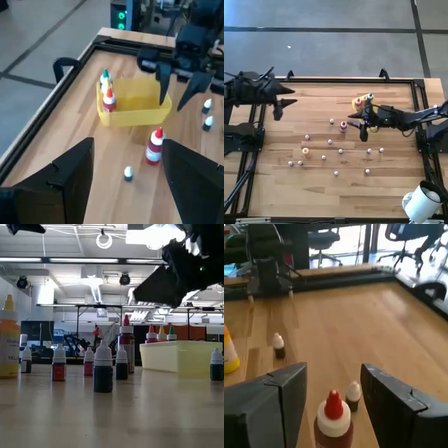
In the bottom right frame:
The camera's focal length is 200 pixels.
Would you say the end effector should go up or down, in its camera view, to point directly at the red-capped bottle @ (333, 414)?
down
